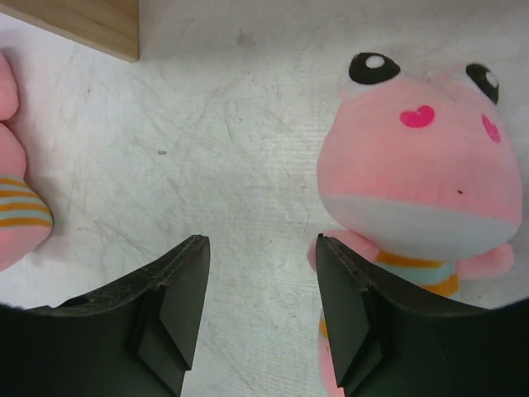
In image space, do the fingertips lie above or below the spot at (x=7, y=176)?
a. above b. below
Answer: b
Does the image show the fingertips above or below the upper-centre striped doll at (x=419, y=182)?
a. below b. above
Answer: a
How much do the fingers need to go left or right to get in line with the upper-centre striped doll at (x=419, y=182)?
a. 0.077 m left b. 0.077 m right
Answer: b
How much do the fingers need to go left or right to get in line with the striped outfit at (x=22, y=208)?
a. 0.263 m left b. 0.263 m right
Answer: a
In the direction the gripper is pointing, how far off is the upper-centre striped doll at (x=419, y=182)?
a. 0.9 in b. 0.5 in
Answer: a
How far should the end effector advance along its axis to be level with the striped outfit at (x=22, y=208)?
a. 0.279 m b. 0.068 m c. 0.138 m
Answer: c
